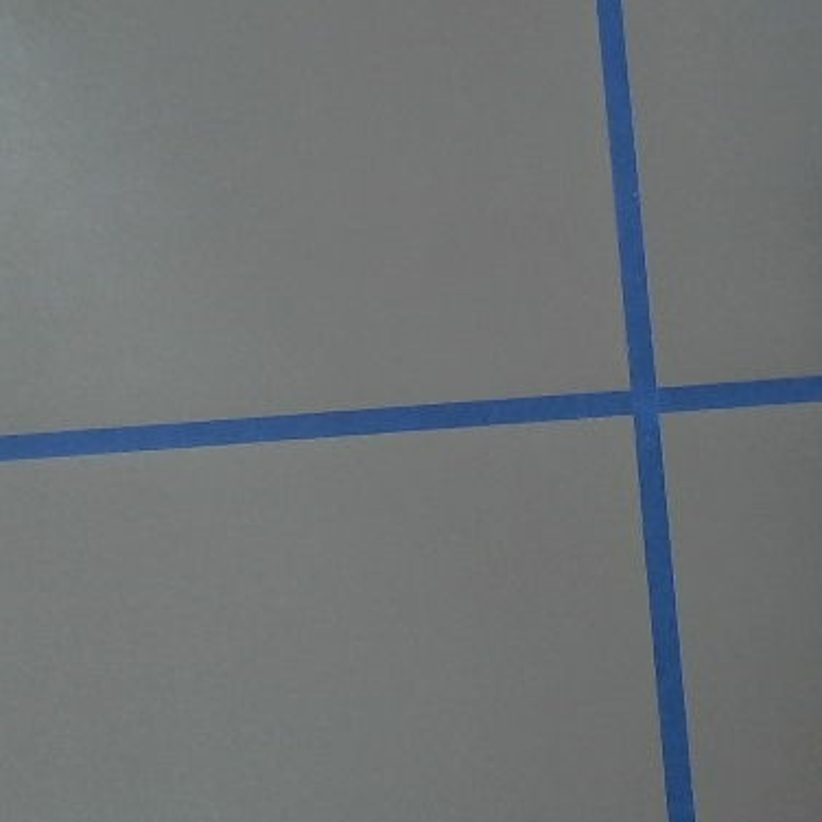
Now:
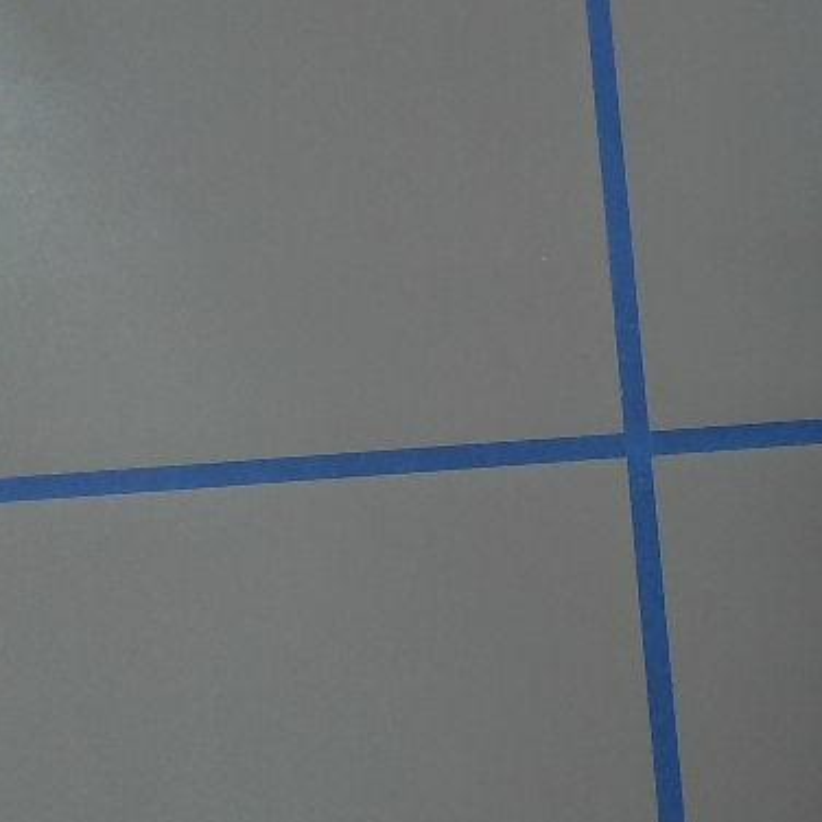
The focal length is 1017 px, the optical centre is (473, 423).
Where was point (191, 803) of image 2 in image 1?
[185, 770]
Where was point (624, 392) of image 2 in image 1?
[631, 347]
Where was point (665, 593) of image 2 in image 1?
[673, 555]
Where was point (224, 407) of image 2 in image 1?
[216, 364]
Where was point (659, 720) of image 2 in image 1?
[666, 684]
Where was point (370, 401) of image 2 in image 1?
[368, 357]
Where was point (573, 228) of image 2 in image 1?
[579, 177]
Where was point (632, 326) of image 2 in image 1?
[640, 279]
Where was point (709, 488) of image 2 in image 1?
[718, 447]
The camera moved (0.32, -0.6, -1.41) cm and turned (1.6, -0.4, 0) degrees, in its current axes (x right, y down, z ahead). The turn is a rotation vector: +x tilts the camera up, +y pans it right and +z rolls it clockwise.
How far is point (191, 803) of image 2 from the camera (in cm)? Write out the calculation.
Match in image 1: (185, 770)
Lens distortion: small
With the camera's turn undone = (185, 770) rotated by (-1.6, 0.4, 0) degrees = (190, 801)
Parallax in y = 801 - 803 = -2 px, too small to triangulate
Depth ≈ 40.2 cm
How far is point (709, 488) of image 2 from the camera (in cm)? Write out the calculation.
Match in image 1: (718, 447)
Lens distortion: small
With the camera's turn undone = (718, 447) rotated by (-1.6, 0.4, 0) degrees = (726, 476)
Parallax in x = 726 - 709 = 17 px
Pixels from centre = 726 - 473 = 253 px
Depth = (focal length * move right - pixels from centre * move ahead) / parallax = (1017 * 0.32 - 253 * (-1.41)) / 17 = (325.44 - (-356.73)) / 17 = 682.17 / 17 = 40.1 cm
